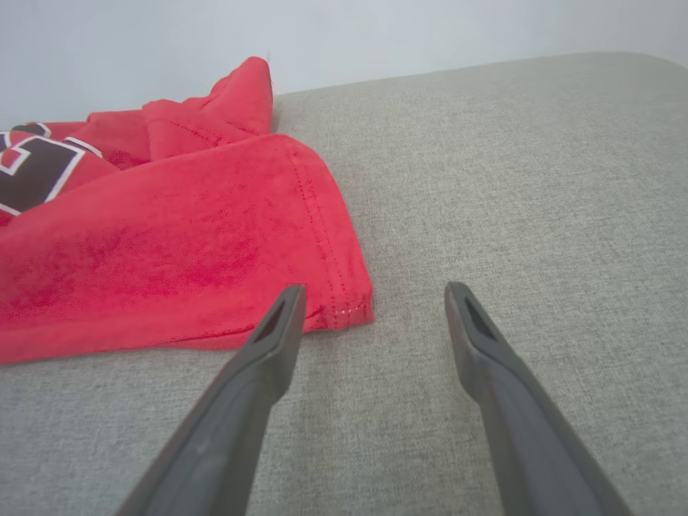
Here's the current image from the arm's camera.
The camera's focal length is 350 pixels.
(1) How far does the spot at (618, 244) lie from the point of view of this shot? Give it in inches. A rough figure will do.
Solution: 6in.
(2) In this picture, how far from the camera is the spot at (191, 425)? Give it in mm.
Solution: 67mm.
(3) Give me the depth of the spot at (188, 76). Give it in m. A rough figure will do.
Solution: 0.57m.
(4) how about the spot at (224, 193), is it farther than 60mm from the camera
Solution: Yep.
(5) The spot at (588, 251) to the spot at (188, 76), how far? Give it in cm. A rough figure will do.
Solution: 62cm.
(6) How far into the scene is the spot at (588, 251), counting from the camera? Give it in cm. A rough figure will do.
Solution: 14cm.
